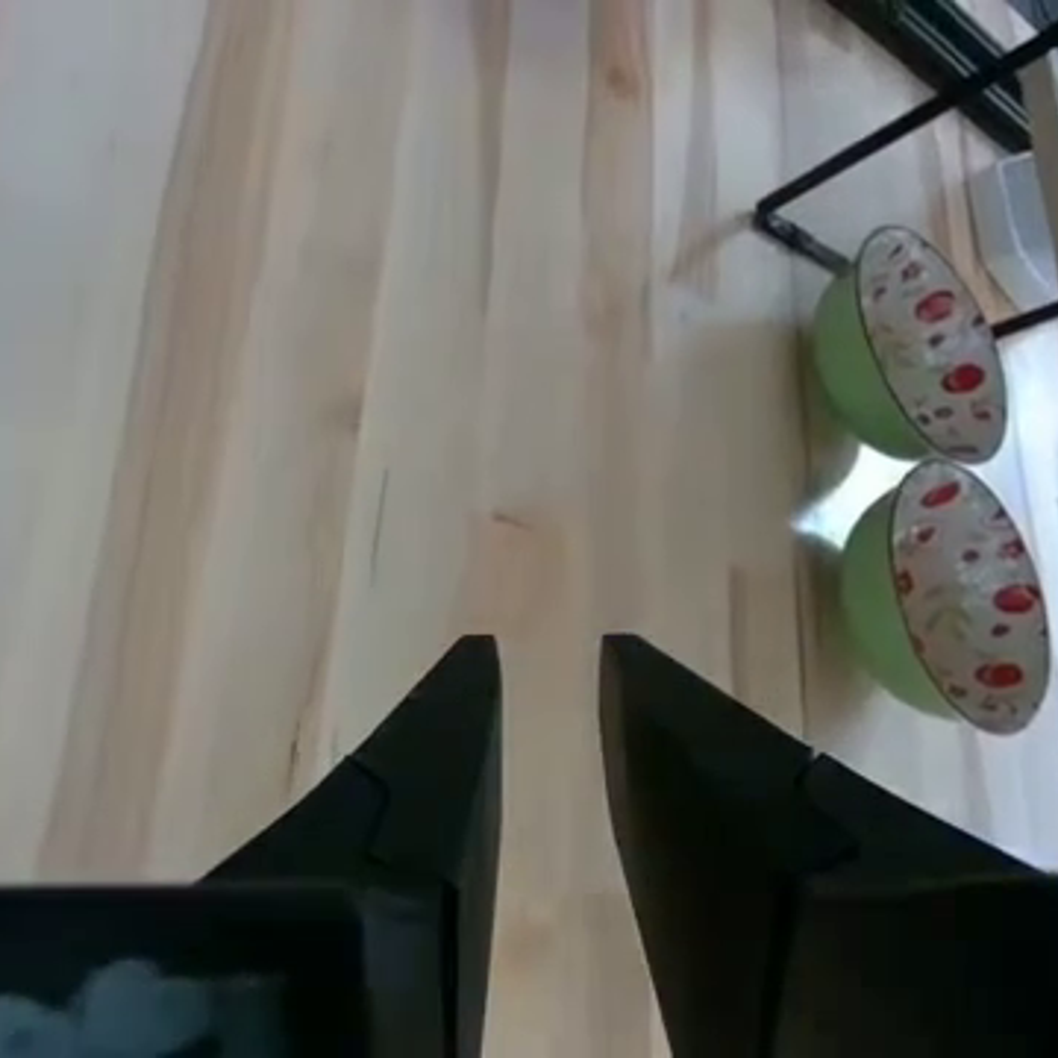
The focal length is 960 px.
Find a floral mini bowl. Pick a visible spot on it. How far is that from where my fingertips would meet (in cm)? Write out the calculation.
Where the fingertips would meet: at (571, 689), depth ≈ 10.9 cm
Floral mini bowl: at (944, 606), depth ≈ 45.3 cm
Forward = object depth - fingertip depth = 45.3 - 10.9 = 34.4 cm
Right of the fingertips ≈ 21.1 cm
Down from the fingertips ≈ 2.0 cm
Distance = sqrt(forward^2 + right^2 + down^2) = sqrt(34.4^2 + 21.1^2 + 2.0^2) = 40.4 cm
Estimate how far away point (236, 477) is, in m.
0.285
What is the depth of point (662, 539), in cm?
38.5
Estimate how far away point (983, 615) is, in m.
0.447
